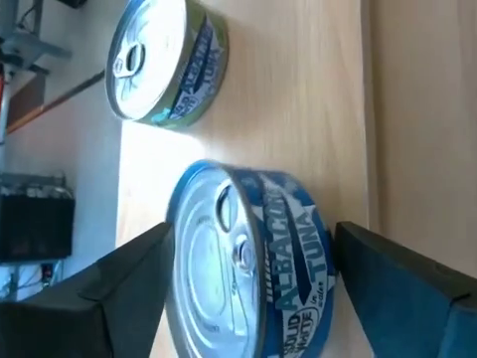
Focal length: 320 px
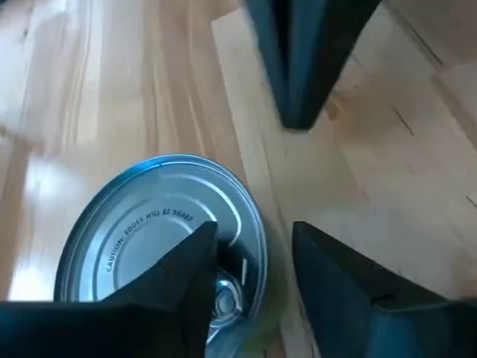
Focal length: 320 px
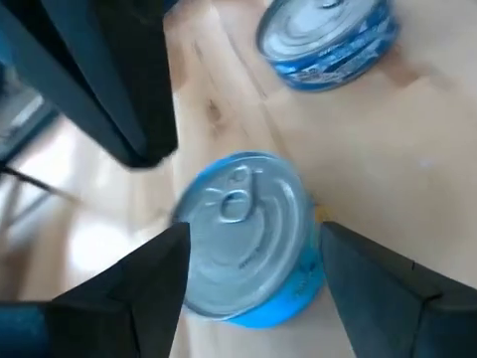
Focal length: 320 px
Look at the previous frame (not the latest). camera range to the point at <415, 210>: 4.7 inches
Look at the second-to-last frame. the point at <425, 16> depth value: 6.1 inches
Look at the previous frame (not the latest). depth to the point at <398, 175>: 5.0 inches
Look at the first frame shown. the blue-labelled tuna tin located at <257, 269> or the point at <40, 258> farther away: the point at <40, 258>
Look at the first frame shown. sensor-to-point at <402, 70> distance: 6.5 inches
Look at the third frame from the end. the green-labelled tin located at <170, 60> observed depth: 6.7 inches
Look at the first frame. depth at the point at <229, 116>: 7.2 inches
